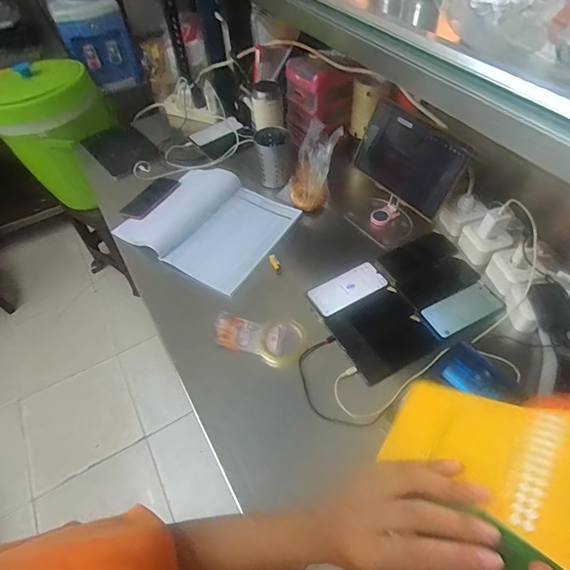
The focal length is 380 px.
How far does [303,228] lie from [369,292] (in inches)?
11.38

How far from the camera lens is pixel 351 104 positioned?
3.385ft

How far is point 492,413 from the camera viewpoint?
30.3 cm

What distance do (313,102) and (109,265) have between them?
127.7 cm

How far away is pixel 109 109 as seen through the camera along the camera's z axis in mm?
1375

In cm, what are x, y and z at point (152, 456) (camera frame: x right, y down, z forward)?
(-43.7, 56.7, 127.0)

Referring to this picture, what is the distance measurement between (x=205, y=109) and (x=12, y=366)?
1.202 meters

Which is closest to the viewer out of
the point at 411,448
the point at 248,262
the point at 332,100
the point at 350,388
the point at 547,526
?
the point at 547,526

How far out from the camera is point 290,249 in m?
0.996

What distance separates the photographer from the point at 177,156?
1.139m

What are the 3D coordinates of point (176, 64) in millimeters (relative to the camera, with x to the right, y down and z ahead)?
(-448, -912, 1589)

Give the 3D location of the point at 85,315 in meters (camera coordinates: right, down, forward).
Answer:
(-0.862, 0.131, 1.660)

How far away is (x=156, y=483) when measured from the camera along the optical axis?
120.5cm

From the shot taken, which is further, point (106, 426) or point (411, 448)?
point (106, 426)

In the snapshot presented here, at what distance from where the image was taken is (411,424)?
1.061 ft

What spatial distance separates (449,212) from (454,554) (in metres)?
0.765

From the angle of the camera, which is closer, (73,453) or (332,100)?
(332,100)

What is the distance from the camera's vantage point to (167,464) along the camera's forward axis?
123.5 cm

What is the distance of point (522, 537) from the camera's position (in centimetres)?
23.5

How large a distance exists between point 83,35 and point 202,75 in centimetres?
77.1

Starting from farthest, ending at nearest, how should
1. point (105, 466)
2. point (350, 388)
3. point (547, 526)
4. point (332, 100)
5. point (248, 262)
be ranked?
point (105, 466), point (332, 100), point (248, 262), point (350, 388), point (547, 526)

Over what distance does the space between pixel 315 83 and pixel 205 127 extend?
412 millimetres

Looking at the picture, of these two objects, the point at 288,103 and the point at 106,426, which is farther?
the point at 106,426
